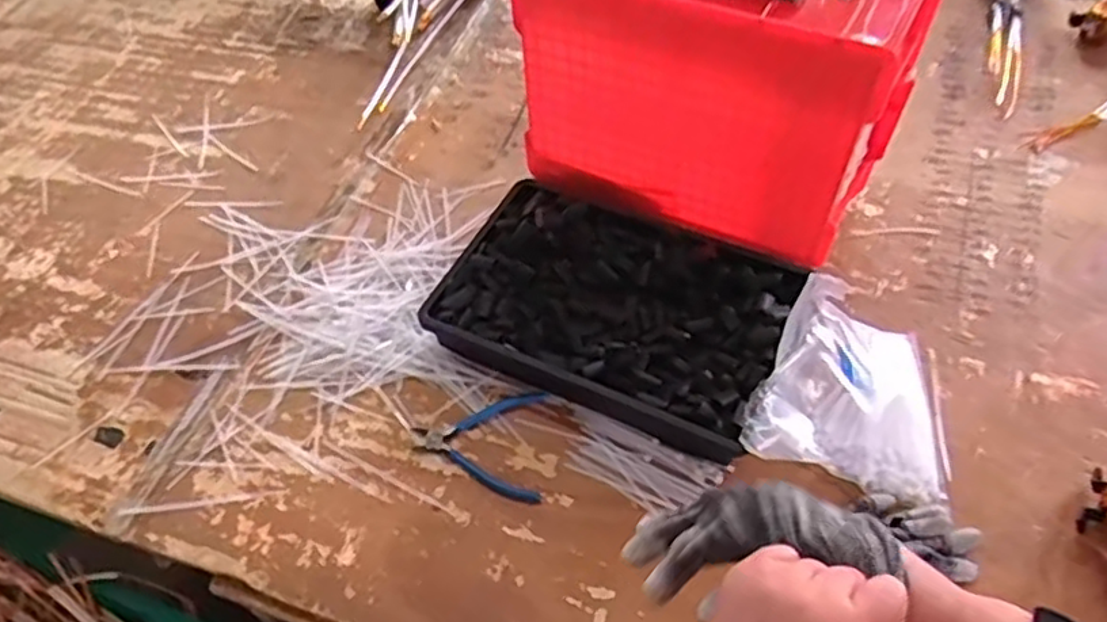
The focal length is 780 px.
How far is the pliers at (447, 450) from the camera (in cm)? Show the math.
Edges: (411, 430), (541, 503)
True size across the line of sight ≈ 15.4 cm
Size in pixels = sqrt((541 - 411)^2 + (503 - 430)^2) = 149 px
Distance = focal length * true size / size in pixels = 780 * 15.4 / 149 = 80.6 cm
